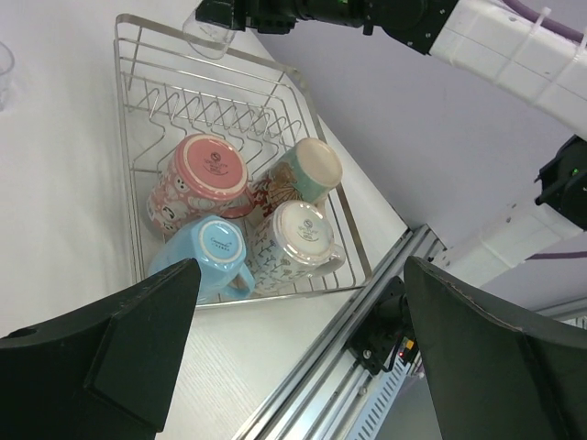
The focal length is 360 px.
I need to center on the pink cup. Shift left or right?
left

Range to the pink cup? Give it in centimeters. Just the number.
37.3

